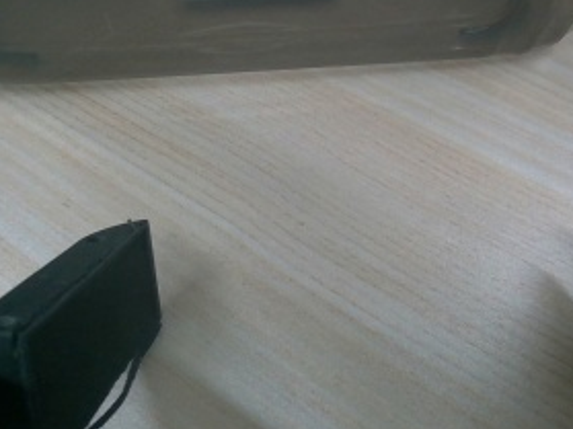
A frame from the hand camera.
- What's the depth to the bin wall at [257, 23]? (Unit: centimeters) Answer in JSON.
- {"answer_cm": 13.8}
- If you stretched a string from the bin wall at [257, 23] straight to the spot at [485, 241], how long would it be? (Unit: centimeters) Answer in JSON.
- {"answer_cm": 9.3}
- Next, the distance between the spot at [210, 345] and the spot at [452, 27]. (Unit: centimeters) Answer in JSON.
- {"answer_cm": 11.4}
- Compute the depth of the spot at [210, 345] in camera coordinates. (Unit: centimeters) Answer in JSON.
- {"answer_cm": 9.8}
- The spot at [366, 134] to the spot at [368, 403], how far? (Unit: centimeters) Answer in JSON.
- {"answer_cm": 6.7}
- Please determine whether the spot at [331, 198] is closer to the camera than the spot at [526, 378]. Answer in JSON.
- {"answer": false}
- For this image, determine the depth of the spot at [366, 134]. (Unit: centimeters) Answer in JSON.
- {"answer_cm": 11.8}
